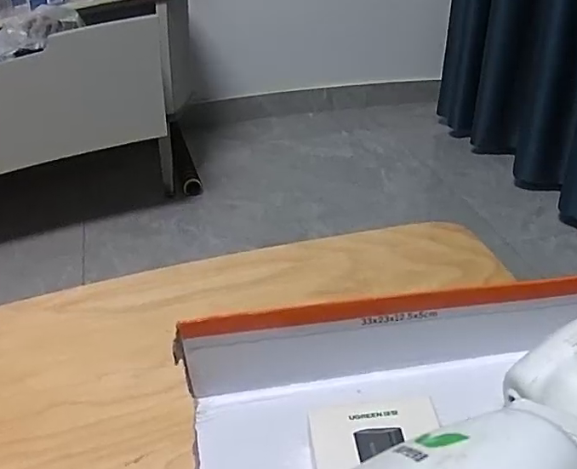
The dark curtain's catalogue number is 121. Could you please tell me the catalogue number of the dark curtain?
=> The dark curtain's catalogue number is 121.
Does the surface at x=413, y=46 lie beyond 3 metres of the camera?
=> no
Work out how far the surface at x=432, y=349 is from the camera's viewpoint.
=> 0.324 metres
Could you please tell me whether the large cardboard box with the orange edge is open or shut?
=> It is open.
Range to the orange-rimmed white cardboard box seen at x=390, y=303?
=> 0.309 metres
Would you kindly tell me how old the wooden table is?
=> Can't tell from the photo.
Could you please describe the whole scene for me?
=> A light wooden tabletop holds a white cardboard box with an orange edge, and inside it is a small, pale UGREEN package. White rounded equipment with a green mark shows at the lower right. Behind the table are a grey tiled floor, a pale desk on the left and dark curtains on the right.
